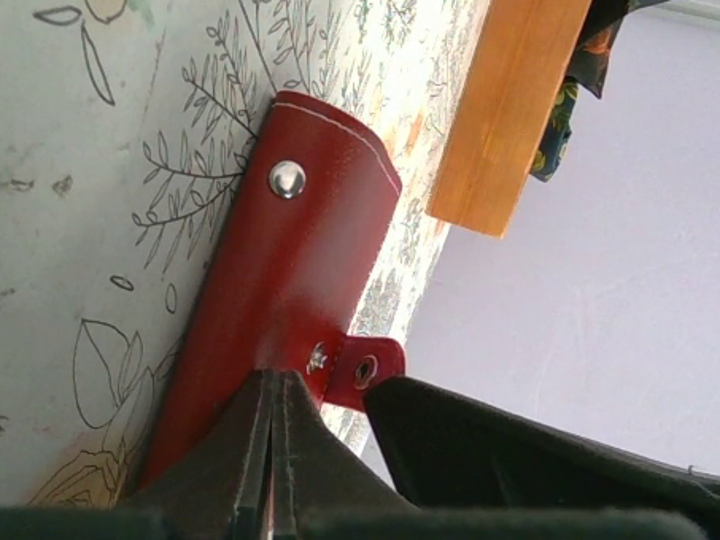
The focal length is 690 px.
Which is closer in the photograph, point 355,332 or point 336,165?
point 336,165

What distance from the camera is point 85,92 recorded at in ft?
0.252

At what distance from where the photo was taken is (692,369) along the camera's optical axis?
653mm

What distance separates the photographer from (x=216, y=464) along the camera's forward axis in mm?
89

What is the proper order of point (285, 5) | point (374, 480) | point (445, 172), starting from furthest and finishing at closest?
point (445, 172) > point (285, 5) > point (374, 480)

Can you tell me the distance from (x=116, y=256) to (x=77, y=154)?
20mm

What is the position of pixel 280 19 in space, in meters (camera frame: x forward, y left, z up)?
(0.123, 0.015, 0.045)

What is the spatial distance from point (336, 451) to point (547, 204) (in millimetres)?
647

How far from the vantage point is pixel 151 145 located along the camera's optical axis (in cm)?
9.5

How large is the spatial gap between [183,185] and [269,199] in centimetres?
2.3

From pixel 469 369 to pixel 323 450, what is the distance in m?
0.581

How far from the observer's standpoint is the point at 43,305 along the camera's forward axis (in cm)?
8.2

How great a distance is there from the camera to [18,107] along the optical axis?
0.067 metres

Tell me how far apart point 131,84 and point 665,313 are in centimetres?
66.5

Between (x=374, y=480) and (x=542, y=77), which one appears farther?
(x=542, y=77)

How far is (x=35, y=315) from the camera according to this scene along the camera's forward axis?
81mm

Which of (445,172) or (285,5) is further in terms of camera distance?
(445,172)

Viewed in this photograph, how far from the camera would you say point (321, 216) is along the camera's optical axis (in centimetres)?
13.6

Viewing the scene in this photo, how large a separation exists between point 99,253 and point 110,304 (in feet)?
0.034

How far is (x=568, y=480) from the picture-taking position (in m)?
0.138

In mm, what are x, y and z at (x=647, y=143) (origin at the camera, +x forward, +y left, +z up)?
(726, -285, 126)

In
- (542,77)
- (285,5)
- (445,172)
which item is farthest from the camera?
(445,172)

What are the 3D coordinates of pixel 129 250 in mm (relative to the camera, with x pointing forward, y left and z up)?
(98, 34, 3)
